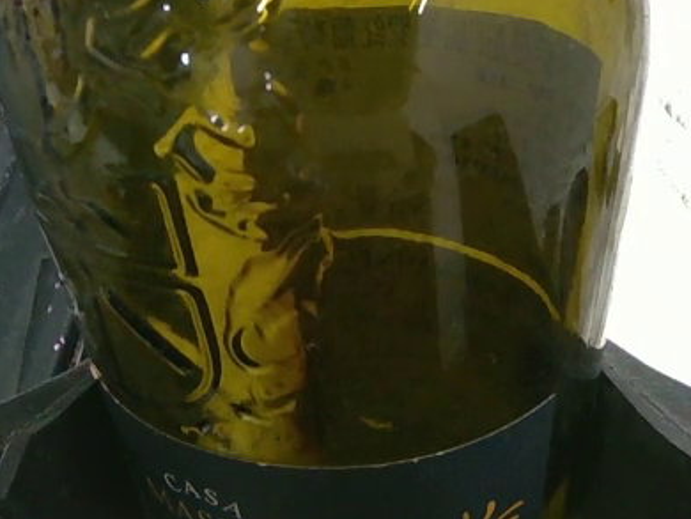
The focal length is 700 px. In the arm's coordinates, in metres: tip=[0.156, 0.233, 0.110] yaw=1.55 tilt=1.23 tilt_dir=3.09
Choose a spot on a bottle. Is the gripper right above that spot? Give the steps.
Bottle: pixel (319, 55)
Spot straight below the gripper: (371, 333)
Offset right in the image ≈ -0.009 m
Offset up in the image ≈ 0.001 m
Image right, in the arm's axes = (cos(yaw), sin(yaw)) = (cos(1.55), sin(1.55)) = (0.021, 1.000)
Image up, in the arm's axes = (-sin(yaw), cos(yaw)) = (-1.000, 0.021)
Move = offset right × image right + offset up × image up = -0.009 × (0.021, 1.000) + 0.001 × (-1.000, 0.021) = (-0.001, -0.009) m
Target = tip + move = (0.156, 0.233) + (-0.001, -0.009) = (0.155, 0.224) m
Distance to move = √((-0.001)² + (-0.009)²) = 0.009 m
Lined up (within 0.02 m)? 0.009 < 0.02, so yes
